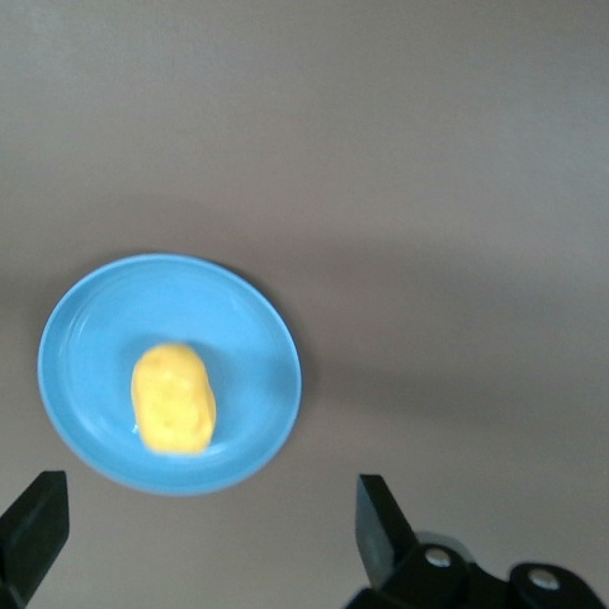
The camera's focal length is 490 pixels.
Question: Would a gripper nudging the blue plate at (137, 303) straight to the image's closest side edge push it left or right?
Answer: left

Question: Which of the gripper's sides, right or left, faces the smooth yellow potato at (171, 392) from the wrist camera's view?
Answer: left

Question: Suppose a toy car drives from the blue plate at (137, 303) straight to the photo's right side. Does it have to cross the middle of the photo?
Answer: yes

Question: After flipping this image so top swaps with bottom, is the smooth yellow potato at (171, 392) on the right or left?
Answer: left

